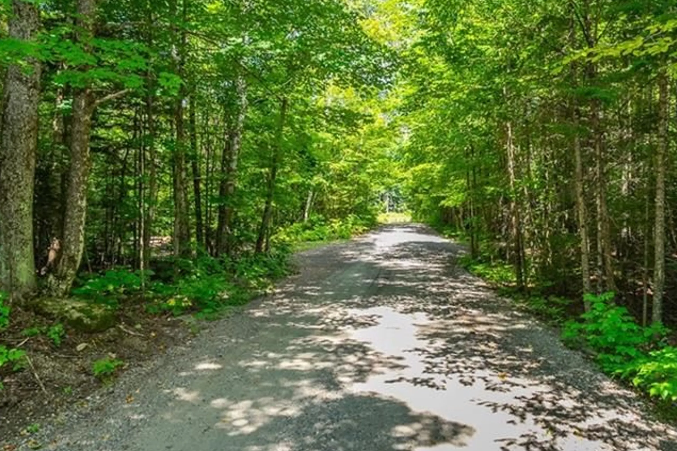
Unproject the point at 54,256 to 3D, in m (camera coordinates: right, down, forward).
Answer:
(-4.52, 0.47, 7.88)

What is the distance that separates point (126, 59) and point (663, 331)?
7.65 metres

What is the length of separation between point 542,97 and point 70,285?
9174 mm

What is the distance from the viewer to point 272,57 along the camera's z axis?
887 cm

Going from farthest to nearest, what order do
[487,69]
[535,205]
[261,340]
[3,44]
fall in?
1. [535,205]
2. [487,69]
3. [261,340]
4. [3,44]

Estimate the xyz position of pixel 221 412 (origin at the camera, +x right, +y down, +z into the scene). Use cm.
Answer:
(-110, 182, 461)

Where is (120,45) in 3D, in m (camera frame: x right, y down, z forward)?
(-2.41, -2.05, 5.26)

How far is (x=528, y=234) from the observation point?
11.5 m

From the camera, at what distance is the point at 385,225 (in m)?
44.1

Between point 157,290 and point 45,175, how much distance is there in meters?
4.00

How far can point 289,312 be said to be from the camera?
8692mm

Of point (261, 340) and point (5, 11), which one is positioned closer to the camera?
point (5, 11)

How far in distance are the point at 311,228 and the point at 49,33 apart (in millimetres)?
20910

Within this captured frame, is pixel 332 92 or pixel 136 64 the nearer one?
pixel 136 64

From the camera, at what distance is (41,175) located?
34.6 ft

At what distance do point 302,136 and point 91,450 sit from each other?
1113cm

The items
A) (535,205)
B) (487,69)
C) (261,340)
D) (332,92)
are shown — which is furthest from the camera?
(332,92)

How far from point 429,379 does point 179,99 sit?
26.5ft

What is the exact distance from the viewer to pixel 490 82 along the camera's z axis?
9.06 metres

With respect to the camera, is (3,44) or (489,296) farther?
(489,296)

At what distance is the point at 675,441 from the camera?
3649mm

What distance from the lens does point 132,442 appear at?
4.12 m

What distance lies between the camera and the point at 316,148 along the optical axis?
17.0 meters
